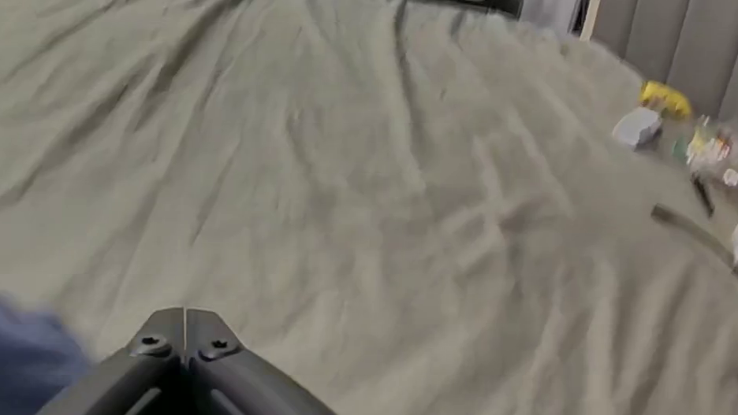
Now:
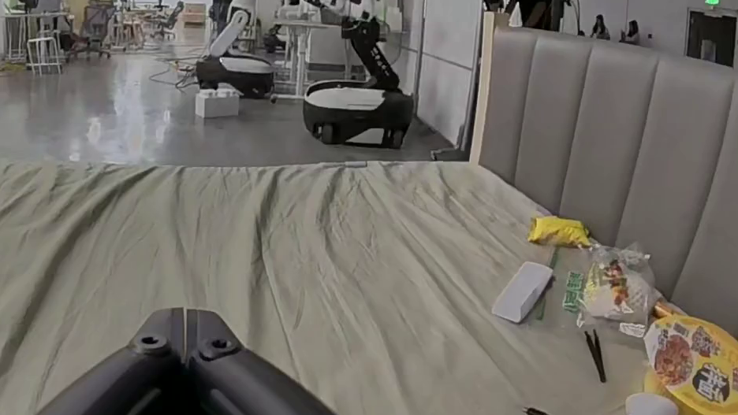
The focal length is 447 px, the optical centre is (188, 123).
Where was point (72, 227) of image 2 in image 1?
[213, 6]
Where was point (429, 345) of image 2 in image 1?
[563, 137]
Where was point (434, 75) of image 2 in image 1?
out of view
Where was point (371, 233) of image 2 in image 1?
[499, 54]
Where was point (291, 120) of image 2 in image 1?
hidden
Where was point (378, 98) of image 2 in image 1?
out of view
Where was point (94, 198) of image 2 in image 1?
out of view
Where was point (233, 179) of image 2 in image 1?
out of view
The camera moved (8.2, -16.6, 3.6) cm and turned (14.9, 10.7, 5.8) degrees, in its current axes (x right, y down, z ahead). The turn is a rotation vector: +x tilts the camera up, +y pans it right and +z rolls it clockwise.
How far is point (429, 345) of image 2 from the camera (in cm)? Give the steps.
In image 1: (563, 137)
Lens distortion: too large to triangulate
Depth by eye ≈ 42.4 cm
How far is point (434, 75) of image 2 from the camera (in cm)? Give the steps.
In image 1: out of view, so can't triangulate
Depth by eye ≈ 291.0 cm
